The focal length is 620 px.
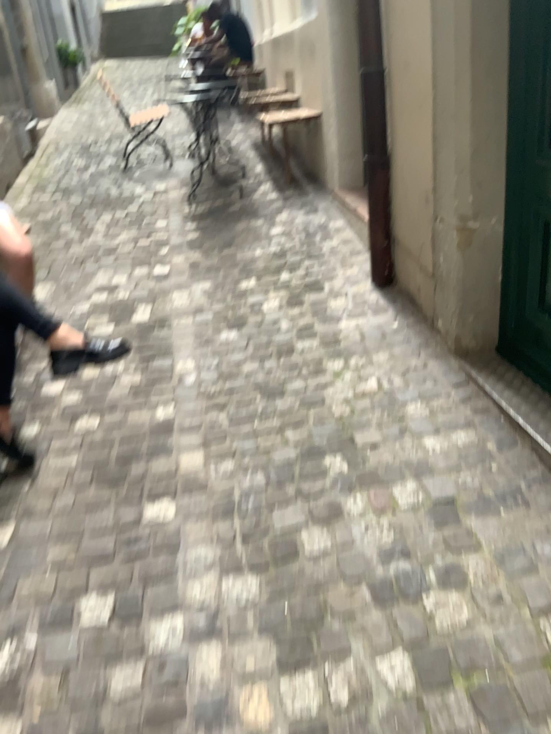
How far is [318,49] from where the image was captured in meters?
4.20

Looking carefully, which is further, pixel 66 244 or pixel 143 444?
pixel 66 244

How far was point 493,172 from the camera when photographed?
2.19 m

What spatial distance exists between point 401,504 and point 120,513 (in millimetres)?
866

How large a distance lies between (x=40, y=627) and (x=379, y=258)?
219 cm

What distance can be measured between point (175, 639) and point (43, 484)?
2.60 feet

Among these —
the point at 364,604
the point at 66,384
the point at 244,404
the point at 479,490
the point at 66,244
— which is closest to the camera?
the point at 364,604

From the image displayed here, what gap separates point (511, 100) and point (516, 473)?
123 cm

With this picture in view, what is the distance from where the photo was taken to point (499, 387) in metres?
2.26

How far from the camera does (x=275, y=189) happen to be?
4.68 metres

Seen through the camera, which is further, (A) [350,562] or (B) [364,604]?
(A) [350,562]

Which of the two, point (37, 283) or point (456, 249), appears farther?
point (37, 283)

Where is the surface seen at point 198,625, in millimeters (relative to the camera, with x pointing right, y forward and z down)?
(-194, 1568, 679)

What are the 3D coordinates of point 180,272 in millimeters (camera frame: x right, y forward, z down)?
(-539, 3549, -500)

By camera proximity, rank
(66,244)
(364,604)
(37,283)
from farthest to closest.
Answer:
(66,244)
(37,283)
(364,604)

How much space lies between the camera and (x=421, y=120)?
94.4 inches

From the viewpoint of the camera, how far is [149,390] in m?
2.52

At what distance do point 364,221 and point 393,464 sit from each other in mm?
2002

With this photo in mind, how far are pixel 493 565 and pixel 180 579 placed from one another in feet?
2.75

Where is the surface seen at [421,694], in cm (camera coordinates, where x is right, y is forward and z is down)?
(32, 135, 74)

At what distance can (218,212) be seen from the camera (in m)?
4.41

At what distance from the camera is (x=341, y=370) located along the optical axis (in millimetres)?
2488

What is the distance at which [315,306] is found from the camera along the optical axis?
2971mm
